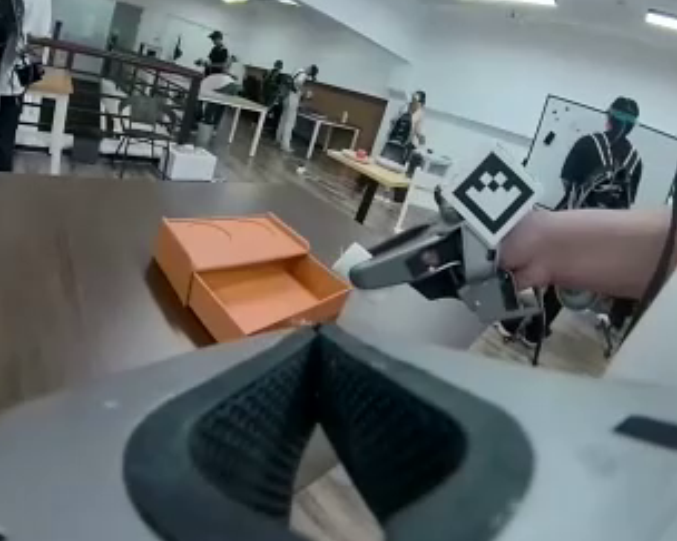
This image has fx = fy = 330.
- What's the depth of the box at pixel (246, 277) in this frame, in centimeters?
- approx. 60.4 cm
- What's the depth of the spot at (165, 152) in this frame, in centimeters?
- approx. 258.2 cm
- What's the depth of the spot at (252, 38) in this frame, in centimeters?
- approx. 442.3 cm
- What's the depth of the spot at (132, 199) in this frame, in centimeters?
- approx. 69.2 cm
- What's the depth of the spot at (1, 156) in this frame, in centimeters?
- approx. 120.0 cm
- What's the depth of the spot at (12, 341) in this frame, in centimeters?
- approx. 30.9 cm
